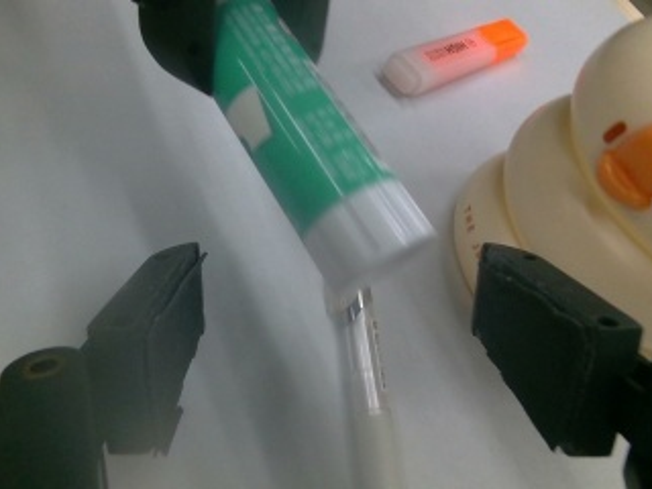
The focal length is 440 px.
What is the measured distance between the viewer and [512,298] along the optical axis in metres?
0.088

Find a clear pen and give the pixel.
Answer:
(367,375)

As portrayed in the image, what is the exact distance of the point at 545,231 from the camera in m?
0.143

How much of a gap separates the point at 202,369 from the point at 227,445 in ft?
0.077

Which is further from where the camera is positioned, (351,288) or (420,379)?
(420,379)

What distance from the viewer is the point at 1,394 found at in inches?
2.12

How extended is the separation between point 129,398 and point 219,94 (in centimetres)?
6.9

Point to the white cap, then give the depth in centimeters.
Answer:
(371, 231), 8.5 centimeters

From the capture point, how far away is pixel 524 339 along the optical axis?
85 millimetres

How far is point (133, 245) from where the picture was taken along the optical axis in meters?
0.147

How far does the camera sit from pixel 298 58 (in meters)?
0.098

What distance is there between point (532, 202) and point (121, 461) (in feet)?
0.464

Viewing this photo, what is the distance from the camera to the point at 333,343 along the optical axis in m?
0.155

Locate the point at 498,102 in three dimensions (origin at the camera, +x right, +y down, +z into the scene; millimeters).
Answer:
(99, -82, 262)

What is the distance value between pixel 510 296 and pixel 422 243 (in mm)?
20

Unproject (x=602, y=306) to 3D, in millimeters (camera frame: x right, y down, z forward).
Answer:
(46, 10, 76)

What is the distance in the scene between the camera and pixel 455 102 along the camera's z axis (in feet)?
0.816

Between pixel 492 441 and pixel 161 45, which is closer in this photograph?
pixel 161 45

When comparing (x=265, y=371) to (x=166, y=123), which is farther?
(x=166, y=123)
